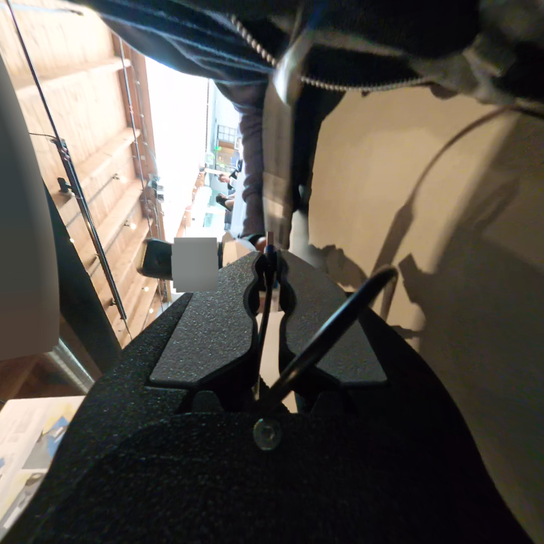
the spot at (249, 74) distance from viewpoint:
0.305 m
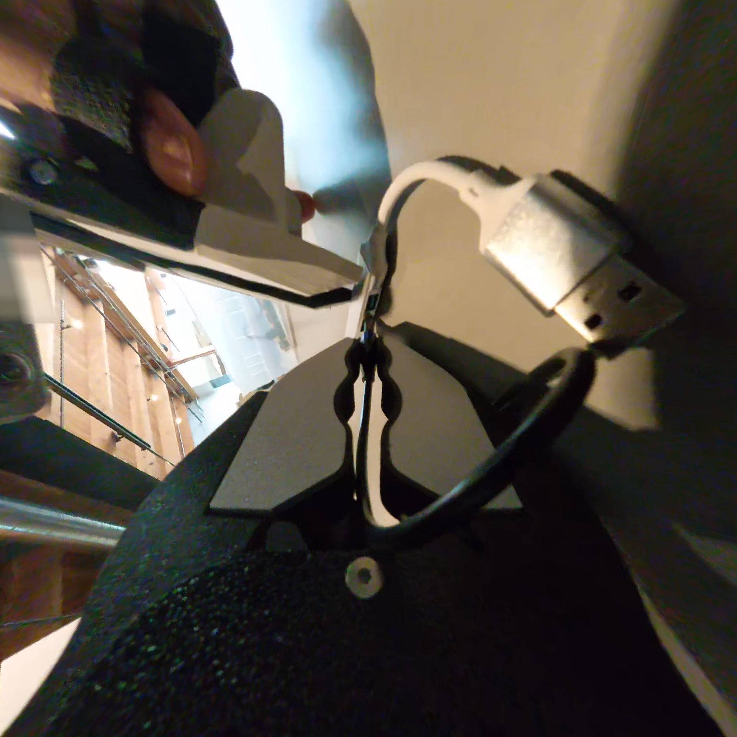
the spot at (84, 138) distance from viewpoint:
0.084 m
